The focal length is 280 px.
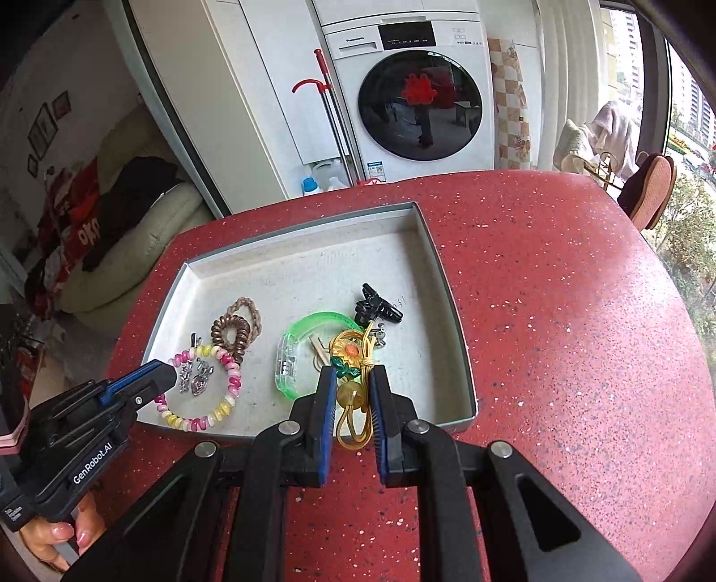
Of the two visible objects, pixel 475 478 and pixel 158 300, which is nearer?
pixel 475 478

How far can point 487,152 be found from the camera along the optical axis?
962 mm

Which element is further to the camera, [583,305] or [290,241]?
[290,241]

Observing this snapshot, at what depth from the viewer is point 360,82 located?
77.9 centimetres

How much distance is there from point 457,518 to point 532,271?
23.8 cm

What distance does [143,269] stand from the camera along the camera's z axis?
762 mm

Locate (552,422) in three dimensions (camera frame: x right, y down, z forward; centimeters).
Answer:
(13.9, 8.0, 13.9)

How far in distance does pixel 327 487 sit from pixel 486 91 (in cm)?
125.3

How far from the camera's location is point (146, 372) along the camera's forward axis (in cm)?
15.0

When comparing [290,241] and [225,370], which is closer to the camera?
[225,370]

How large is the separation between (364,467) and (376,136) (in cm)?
114.0

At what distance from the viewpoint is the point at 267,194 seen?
940 millimetres

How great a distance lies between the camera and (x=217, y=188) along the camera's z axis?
915mm

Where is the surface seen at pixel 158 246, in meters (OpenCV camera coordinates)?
(-0.627, -0.195, 0.725)

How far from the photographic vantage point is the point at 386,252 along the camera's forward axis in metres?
0.27

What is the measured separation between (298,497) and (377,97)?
1153mm

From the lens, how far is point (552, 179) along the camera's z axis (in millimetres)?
288
